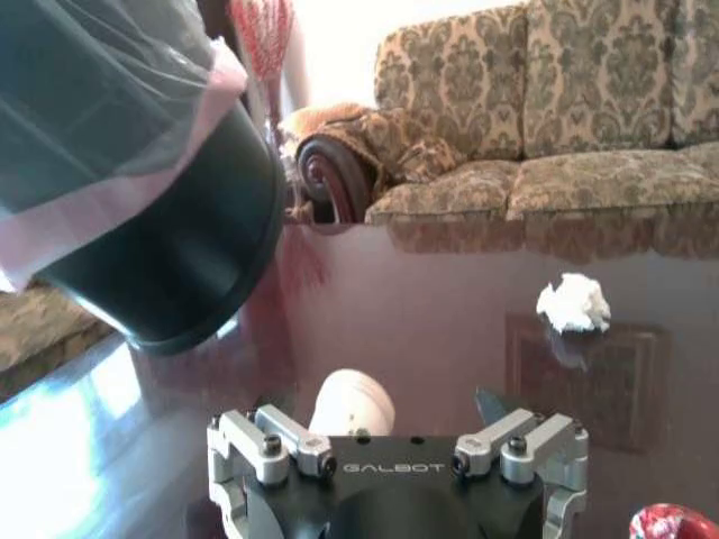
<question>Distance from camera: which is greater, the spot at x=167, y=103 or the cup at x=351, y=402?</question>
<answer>cup at x=351, y=402</answer>
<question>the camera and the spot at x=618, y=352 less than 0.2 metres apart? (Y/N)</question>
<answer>N</answer>
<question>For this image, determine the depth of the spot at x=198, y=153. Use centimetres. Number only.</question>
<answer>29</answer>
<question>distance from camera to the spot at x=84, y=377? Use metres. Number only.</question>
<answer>0.64</answer>
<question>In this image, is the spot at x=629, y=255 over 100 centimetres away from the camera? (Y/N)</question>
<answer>N</answer>
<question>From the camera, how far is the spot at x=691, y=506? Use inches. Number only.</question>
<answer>12</answer>
